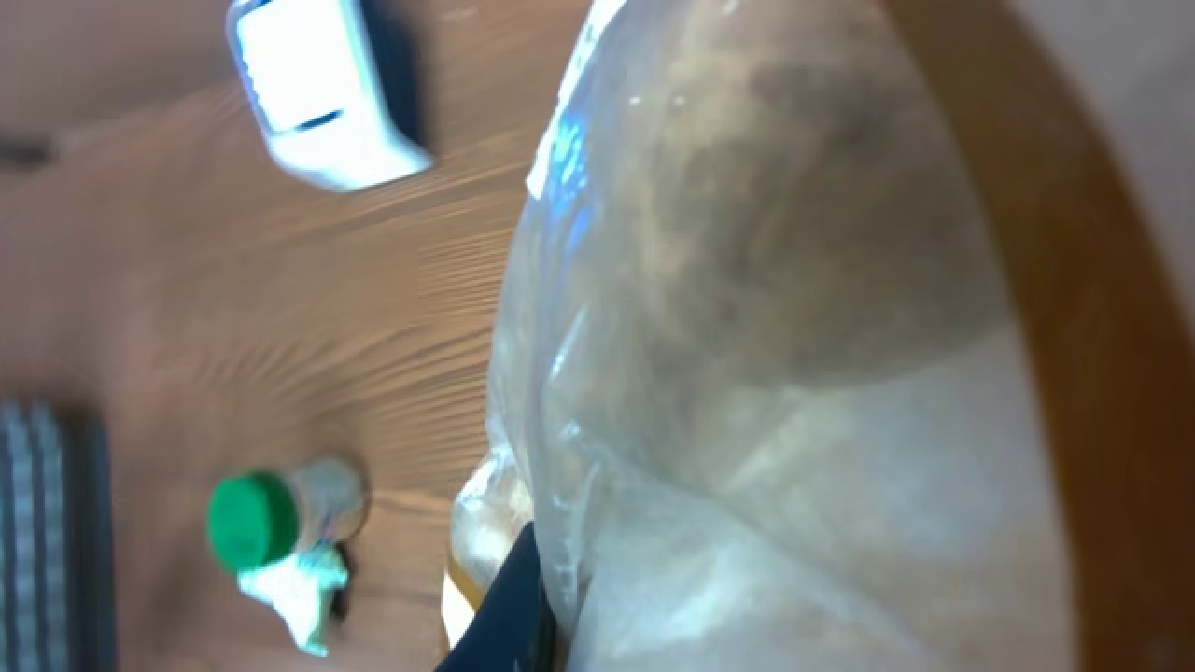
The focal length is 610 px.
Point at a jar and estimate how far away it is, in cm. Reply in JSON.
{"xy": [284, 512], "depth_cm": 39.7}
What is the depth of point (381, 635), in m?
0.46
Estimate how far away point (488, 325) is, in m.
0.41
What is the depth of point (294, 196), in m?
0.50
